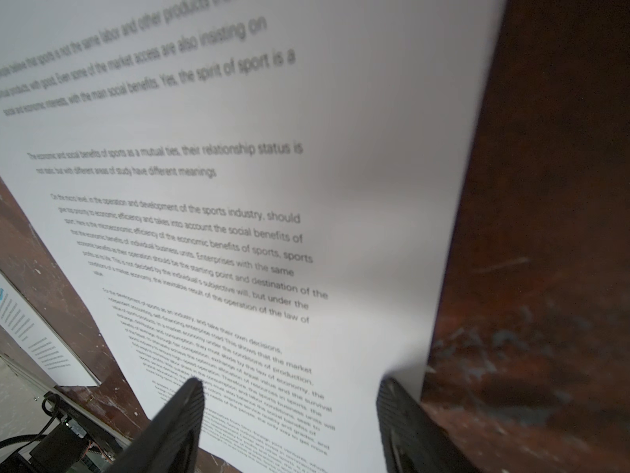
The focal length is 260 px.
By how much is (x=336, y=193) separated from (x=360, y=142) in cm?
1.4

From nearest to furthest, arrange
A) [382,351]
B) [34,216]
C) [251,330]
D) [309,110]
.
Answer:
1. [309,110]
2. [382,351]
3. [251,330]
4. [34,216]

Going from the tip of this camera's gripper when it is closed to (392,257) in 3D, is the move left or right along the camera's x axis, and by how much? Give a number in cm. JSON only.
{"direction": "right", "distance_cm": 2.9}

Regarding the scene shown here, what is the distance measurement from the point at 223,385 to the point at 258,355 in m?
0.049

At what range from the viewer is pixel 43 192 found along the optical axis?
126mm

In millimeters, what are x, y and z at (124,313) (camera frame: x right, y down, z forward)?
(-120, 45, 156)

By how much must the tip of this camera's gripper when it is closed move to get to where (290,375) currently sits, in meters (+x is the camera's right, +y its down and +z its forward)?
(-0.002, 0.006, 0.023)

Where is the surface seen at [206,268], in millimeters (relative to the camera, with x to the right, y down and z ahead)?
(-45, 12, 105)

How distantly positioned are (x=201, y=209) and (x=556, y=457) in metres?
0.132

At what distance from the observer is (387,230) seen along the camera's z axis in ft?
0.233

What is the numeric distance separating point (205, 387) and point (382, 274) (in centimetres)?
14.3

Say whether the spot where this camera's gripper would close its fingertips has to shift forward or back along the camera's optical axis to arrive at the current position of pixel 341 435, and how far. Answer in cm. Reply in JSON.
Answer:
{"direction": "forward", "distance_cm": 3.0}

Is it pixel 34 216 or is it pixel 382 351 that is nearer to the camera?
pixel 382 351

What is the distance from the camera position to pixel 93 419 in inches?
15.01

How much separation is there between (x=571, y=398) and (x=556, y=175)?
5.8cm

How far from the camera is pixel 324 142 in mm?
66

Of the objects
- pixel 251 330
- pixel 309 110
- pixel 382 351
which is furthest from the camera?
pixel 251 330

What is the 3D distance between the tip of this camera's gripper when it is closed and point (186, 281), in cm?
6.2

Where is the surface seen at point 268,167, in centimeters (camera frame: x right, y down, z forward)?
(-1.4, -1.8, 7.4)

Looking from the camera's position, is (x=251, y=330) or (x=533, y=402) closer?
(x=533, y=402)

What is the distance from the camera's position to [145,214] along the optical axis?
103mm

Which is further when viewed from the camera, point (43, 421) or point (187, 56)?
point (43, 421)

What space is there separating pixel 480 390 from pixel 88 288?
0.696ft

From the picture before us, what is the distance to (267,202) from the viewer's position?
80mm

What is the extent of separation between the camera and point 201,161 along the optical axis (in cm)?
8.1

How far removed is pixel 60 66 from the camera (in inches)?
3.29

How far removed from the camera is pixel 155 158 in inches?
3.42
